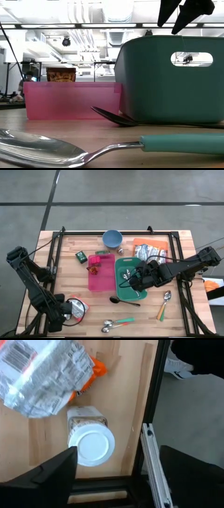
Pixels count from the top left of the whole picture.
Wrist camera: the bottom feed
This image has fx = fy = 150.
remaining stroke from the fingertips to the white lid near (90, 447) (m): 0.027
